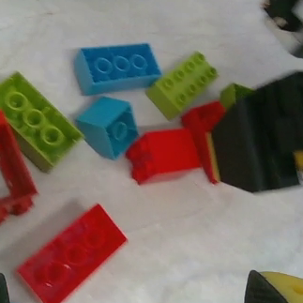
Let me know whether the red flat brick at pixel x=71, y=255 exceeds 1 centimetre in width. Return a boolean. True
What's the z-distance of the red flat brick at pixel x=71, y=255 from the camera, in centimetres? 22.1 centimetres
